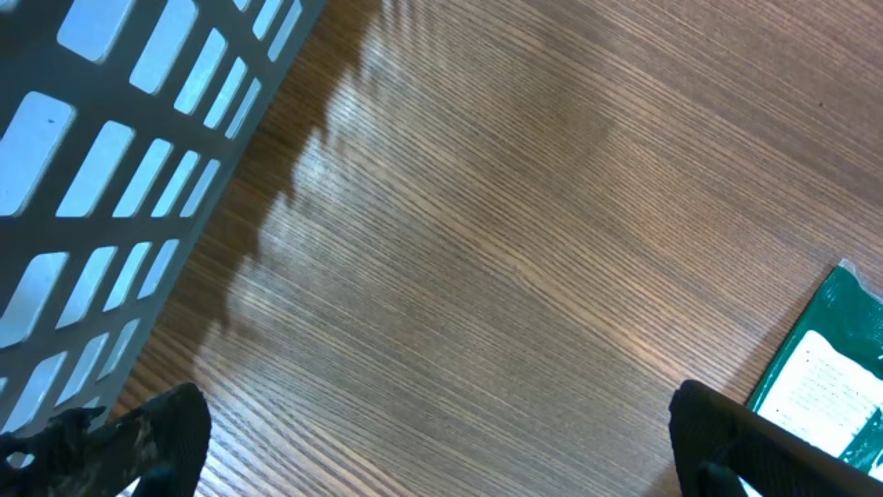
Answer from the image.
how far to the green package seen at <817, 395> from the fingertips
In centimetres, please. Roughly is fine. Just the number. 25
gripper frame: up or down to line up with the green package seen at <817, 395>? down
